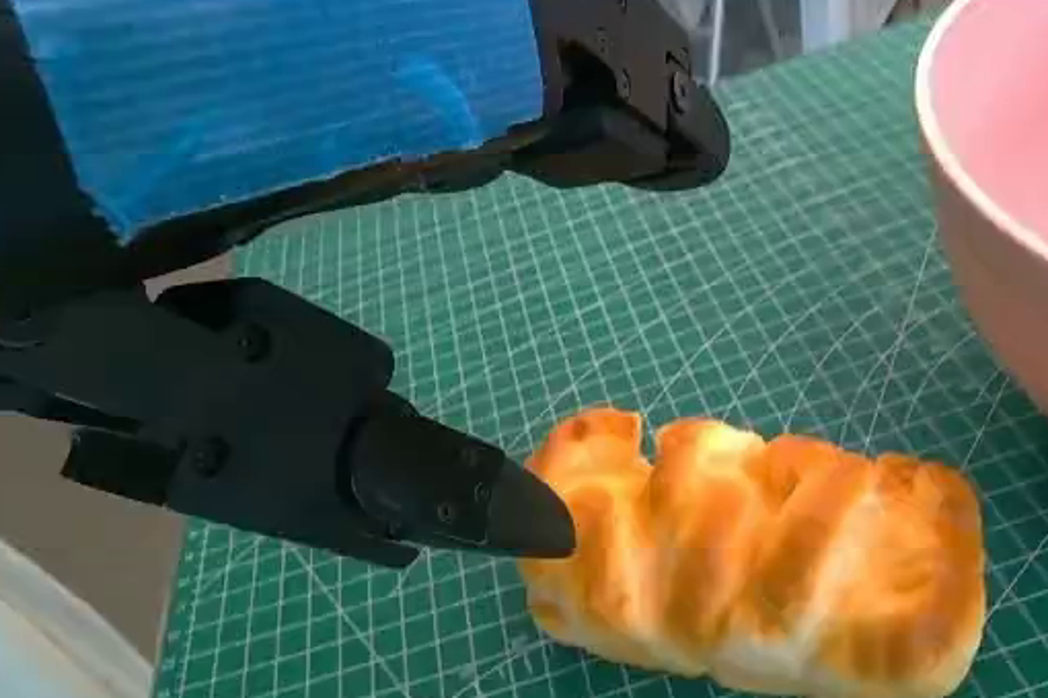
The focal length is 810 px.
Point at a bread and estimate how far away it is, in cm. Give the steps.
Location: (792, 565)
Edges: (729, 686), (775, 439)
Size in pixels = √((775 − 729)² + (686 − 439)²) = 251 px
Real size ≈ 6.0 cm
Distance from the camera = focal length × real size / size in pixels = 810 × 6.0 / 251 = 19.4 cm
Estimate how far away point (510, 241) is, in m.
0.353
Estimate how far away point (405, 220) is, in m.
0.386
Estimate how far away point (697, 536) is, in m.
0.186
